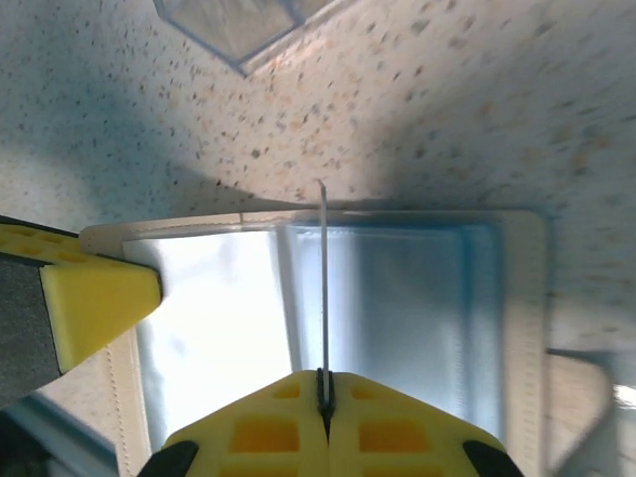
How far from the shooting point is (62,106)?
220mm

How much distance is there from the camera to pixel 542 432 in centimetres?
12.3

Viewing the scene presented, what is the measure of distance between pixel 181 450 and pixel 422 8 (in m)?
0.119

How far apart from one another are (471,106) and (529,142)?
0.71 inches

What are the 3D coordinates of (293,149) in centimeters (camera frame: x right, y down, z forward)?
(-0.8, -3.1, 14.8)

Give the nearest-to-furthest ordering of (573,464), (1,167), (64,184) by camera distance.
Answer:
(573,464)
(64,184)
(1,167)

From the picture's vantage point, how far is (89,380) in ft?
0.878

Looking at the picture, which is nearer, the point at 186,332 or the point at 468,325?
the point at 468,325

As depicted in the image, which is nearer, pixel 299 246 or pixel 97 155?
pixel 299 246

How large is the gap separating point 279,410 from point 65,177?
21.6cm

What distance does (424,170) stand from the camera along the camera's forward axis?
125mm

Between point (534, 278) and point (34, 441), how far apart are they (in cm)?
39.6

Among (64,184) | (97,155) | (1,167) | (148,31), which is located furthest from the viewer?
(1,167)

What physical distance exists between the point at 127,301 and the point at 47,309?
0.026 metres

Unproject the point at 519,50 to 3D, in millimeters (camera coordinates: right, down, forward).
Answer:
(51, -48, 105)

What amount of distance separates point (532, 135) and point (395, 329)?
2.82 inches

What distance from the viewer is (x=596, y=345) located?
0.361 feet

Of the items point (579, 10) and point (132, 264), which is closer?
point (579, 10)

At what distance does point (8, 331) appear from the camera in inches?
4.94

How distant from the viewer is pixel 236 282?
139mm

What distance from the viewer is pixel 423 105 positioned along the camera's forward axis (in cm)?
12.1

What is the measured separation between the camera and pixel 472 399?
0.432 feet

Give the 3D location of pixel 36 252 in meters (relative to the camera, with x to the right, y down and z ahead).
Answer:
(-0.093, 0.005, 0.139)
